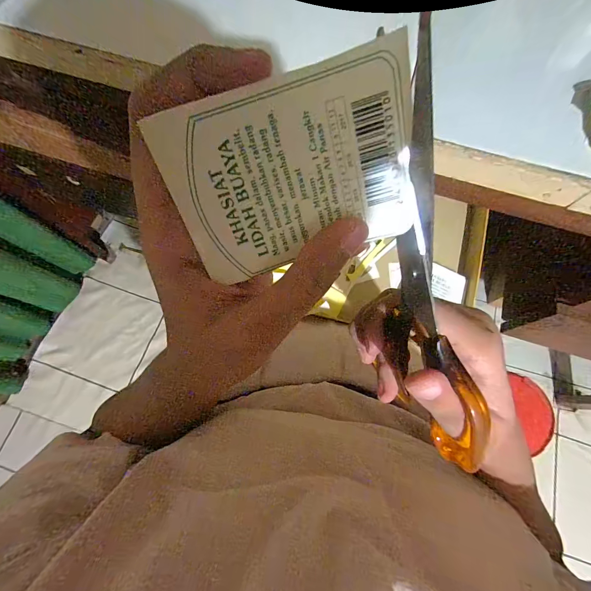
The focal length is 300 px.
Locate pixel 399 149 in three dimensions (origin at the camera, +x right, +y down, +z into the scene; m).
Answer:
(0.034, -0.048, 0.099)

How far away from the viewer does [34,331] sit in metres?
0.898

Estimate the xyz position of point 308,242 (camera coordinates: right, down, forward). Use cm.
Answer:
(0.5, -2.0, 11.4)

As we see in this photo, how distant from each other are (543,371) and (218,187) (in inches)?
48.11

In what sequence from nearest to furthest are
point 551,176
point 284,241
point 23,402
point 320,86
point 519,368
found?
point 320,86, point 284,241, point 551,176, point 23,402, point 519,368

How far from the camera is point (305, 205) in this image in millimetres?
108

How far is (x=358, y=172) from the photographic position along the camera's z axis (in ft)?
0.336

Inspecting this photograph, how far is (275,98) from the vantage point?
0.091 meters

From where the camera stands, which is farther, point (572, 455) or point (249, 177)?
point (572, 455)

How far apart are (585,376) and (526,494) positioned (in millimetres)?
947

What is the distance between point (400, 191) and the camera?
0.104 metres

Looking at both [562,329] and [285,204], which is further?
[562,329]

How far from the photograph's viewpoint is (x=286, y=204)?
107mm

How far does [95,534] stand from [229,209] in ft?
0.479

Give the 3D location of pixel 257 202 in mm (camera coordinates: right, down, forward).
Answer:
(-13, -32, 105)

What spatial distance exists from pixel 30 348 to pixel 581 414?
165.0 cm

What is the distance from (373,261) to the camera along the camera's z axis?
0.379 m

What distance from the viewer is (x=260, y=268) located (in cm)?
11.5

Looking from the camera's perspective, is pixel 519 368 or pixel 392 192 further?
pixel 519 368

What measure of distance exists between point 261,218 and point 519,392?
2.228ft

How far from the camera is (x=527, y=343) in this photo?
3.265 ft

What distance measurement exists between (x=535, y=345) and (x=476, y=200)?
0.865 meters

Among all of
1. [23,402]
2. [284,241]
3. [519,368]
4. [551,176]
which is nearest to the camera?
[284,241]
